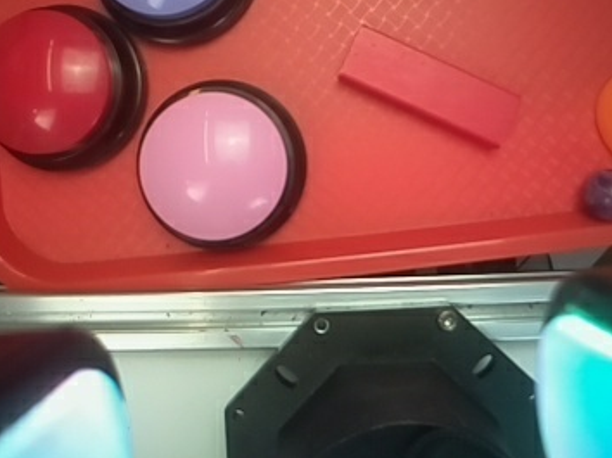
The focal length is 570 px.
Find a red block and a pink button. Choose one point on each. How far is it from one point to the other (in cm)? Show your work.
Red block: at (433, 87), depth ~ 28.9 cm
Pink button: at (216, 163), depth ~ 27.4 cm
Difference across the image ~ 11.3 cm
Depth difference = 28.9 - 27.4 = 1.5 cm
Total distance = sqrt(difference across the image**2 + depth difference**2) = sqrt(11.3**2 + 1.5**2) = 11.4 cm
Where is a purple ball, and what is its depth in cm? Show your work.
Position in the image: (609, 196)
Opposite edges: (608, 170), (608, 222)
Apparent size = 222 - 170 = 52 px
Actual size ~ 2.7 cm
Depth = focal length * actual size / apparent size = 570 * 2.7 / 52 = 29.6 cm
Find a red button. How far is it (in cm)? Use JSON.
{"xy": [47, 83], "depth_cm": 27.7}
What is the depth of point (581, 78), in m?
0.304
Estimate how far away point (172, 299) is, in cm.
29.9
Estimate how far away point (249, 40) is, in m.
0.303
